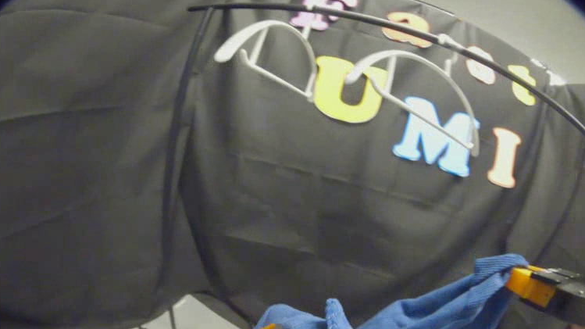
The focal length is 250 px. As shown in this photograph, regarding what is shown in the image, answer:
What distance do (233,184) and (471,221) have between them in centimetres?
113.0

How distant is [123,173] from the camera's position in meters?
0.749

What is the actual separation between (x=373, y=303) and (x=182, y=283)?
98.2 cm

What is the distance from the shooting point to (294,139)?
40.91 inches

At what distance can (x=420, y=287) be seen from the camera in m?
0.992

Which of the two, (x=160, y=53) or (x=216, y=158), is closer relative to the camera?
(x=160, y=53)

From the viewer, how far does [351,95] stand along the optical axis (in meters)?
1.049

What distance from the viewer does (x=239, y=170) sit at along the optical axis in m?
1.050

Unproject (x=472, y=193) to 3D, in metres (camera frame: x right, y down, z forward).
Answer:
(0.833, 0.118, 0.920)

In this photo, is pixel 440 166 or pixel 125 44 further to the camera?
pixel 440 166

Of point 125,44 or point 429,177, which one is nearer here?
point 125,44

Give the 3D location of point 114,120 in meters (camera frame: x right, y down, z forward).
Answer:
(-0.598, -0.193, 0.677)

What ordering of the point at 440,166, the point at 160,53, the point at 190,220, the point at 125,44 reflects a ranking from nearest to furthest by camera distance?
the point at 125,44 < the point at 160,53 < the point at 440,166 < the point at 190,220

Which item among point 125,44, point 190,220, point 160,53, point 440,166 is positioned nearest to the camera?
point 125,44

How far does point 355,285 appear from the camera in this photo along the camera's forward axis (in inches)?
39.49

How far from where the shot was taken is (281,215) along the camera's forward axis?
103.3 centimetres

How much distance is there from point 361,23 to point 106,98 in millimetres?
1141

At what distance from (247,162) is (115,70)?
69.0 centimetres

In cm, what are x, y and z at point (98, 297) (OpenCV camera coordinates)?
(-77.7, 56.2, 61.7)

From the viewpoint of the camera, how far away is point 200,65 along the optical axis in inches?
39.77

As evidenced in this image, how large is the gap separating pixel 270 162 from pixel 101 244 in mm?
779

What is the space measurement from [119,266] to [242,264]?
567 mm

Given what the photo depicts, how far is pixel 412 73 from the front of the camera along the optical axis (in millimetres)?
983
